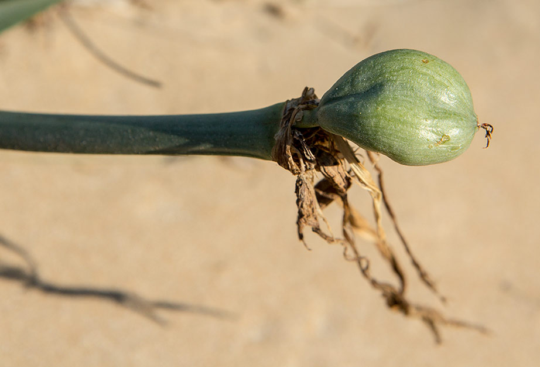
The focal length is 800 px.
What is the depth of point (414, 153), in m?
0.157
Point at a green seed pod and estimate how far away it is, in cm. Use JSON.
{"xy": [402, 108], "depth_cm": 15.6}
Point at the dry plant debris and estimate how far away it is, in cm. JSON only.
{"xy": [335, 189], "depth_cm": 18.6}
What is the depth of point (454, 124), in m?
0.159
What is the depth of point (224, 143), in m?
0.173
